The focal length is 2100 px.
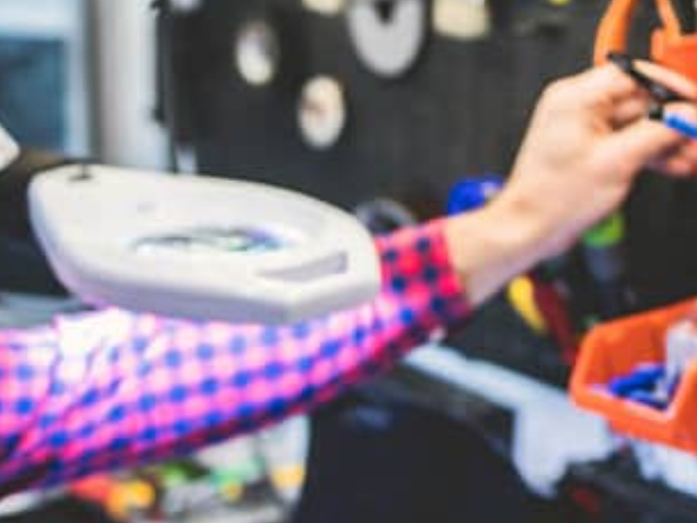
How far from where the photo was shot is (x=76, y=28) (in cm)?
259

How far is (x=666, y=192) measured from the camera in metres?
1.79

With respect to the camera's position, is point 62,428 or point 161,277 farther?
point 62,428

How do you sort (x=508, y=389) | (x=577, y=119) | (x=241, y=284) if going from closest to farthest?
1. (x=241, y=284)
2. (x=577, y=119)
3. (x=508, y=389)

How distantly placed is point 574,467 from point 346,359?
0.95 feet

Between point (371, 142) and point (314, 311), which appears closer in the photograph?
point (314, 311)

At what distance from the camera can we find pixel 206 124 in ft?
7.69

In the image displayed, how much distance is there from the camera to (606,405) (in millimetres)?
1618

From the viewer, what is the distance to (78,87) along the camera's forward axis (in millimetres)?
2617

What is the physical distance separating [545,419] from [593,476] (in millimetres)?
123

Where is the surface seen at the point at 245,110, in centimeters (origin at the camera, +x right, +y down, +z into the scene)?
(-11, -16, 229)

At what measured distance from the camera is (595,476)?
1.89 meters

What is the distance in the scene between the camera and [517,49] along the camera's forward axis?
191cm

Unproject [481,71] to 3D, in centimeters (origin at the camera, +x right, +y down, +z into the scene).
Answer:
(12, -18, 196)

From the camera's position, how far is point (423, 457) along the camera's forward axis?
1.91 m

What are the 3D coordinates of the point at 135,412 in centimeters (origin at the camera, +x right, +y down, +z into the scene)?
(-17, 12, 172)

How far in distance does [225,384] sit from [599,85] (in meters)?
0.39

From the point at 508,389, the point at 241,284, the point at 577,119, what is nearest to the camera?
the point at 241,284

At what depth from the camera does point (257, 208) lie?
1.58 m

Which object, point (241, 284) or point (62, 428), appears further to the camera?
point (62, 428)

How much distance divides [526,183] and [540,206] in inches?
0.8

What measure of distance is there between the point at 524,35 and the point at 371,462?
1.36 feet

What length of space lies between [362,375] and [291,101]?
0.54m
